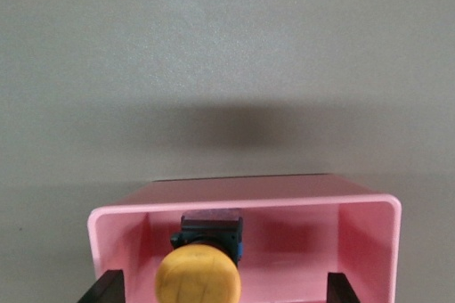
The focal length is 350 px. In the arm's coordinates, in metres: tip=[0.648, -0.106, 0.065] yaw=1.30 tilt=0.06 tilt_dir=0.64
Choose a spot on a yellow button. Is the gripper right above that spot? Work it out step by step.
Yellow button: pixel (198, 285)
Spot straight below the gripper: (228, 281)
Offset right in the picture ≈ -0.013 m
Offset up in the picture ≈ 0.007 m
Picture right, in the arm's axes = (cos(yaw), sin(yaw)) = (cos(1.30), sin(1.30)) = (0.267, 0.964)
Picture up, in the arm's axes = (-sin(yaw), cos(yaw)) = (-0.964, 0.267)
Move = offset right · picture right + offset up · picture up = -0.013 · (0.267, 0.964) + 0.007 · (-0.964, 0.267) = (-0.010, -0.011) m
New position = tip + move = (0.648, -0.106) + (-0.010, -0.011) = (0.638, -0.117) m
Distance to move = √((-0.010)² + (-0.011)²) = 0.015 m
Lined up (within 0.02 m)? 0.015 < 0.02, so yes
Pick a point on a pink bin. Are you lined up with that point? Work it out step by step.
Pink bin: pixel (373, 234)
Spot straight below the gripper: (228, 281)
Offset right in the picture ≈ 0.077 m
Offset up in the picture ≈ 0.014 m
Picture right, in the arm's axes = (cos(yaw), sin(yaw)) = (cos(1.30), sin(1.30)) = (0.267, 0.964)
Picture up, in the arm's axes = (-sin(yaw), cos(yaw)) = (-0.964, 0.267)
Move = offset right · picture right + offset up · picture up = 0.077 · (0.267, 0.964) + 0.014 · (-0.964, 0.267) = (0.007, 0.078) m
New position = tip + move = (0.648, -0.106) + (0.007, 0.078) = (0.655, -0.028) m
Distance to move = √(0.007² + 0.078²) = 0.078 m
Lined up (within 0.02 m)? 0.078 ≥ 0.02, so no
